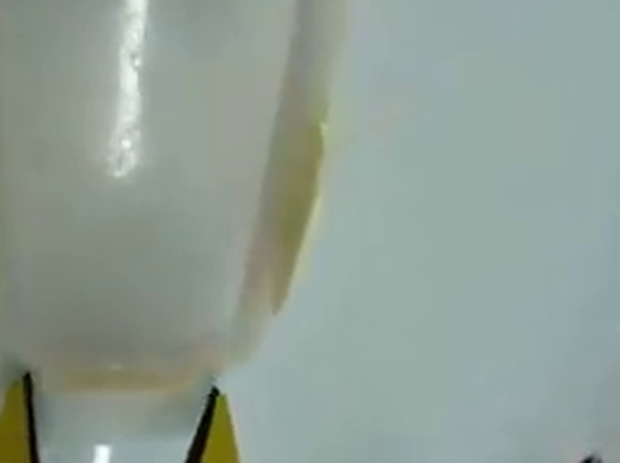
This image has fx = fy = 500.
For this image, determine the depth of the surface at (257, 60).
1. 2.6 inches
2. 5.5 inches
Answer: 2
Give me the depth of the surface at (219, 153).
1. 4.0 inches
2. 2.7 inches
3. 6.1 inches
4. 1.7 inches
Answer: 3
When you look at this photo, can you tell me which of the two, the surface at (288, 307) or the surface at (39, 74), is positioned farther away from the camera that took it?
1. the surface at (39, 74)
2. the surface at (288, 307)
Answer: 2
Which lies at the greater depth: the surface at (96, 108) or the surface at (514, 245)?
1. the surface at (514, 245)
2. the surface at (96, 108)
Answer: 1
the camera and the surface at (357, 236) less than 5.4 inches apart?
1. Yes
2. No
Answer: 2
